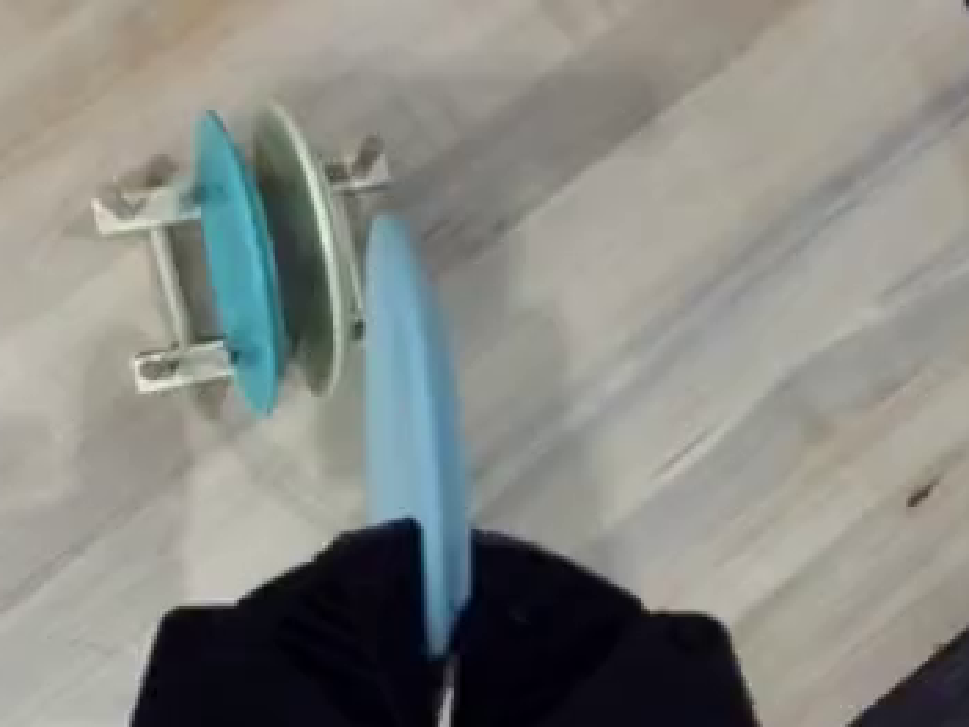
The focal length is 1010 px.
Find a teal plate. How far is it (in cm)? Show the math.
Position in the image: (229, 202)
Edge pixels: (212, 113), (268, 411)
Size in the image = √((268 - 212)² + (411 - 113)²) = 303 px
Actual size ≈ 10.5 cm
Depth = focal length × actual size / size in the image = 1010 × 10.5 / 303 = 35.0 cm
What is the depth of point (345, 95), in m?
0.445
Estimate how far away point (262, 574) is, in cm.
46.7
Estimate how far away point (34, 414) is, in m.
0.440
